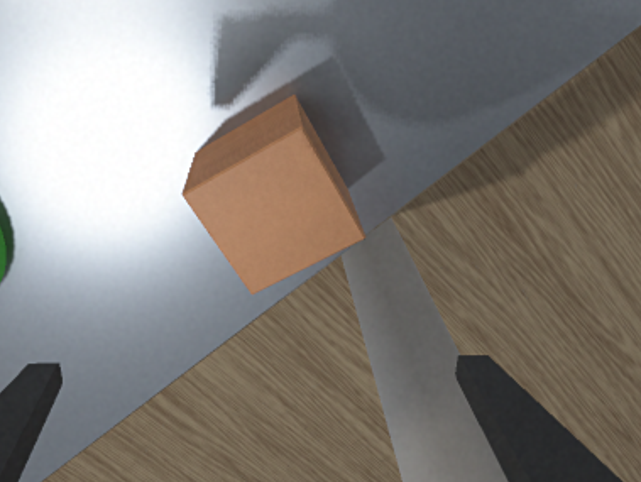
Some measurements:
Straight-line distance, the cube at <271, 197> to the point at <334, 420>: 106.3 cm.
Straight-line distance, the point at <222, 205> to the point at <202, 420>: 105.5 cm.
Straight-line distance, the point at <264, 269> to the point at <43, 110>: 12.4 cm.
